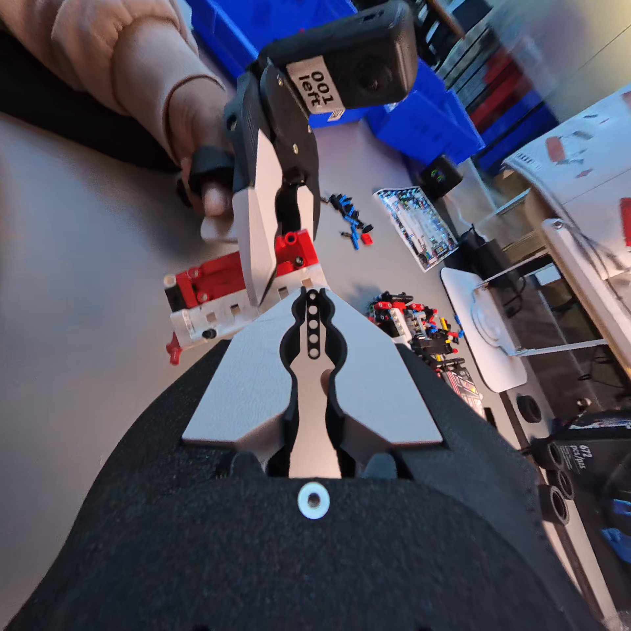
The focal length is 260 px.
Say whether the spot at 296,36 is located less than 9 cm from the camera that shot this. No
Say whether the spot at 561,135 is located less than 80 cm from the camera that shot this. Yes
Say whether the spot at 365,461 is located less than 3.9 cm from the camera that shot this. No
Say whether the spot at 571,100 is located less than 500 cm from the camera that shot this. Yes
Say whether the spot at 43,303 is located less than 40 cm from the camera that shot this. Yes
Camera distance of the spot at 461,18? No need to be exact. 2.77 m
